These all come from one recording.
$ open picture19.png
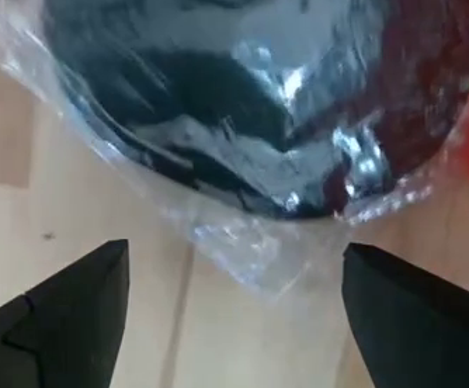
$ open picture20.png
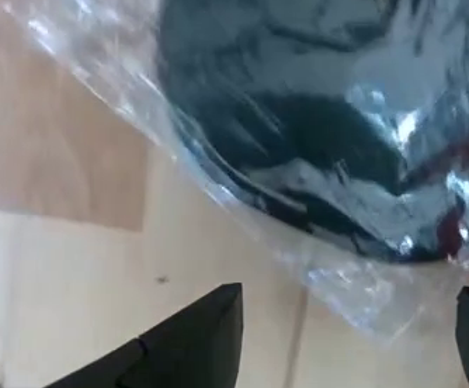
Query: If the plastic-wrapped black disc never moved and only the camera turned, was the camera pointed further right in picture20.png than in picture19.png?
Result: no
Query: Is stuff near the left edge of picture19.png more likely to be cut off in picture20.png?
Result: no
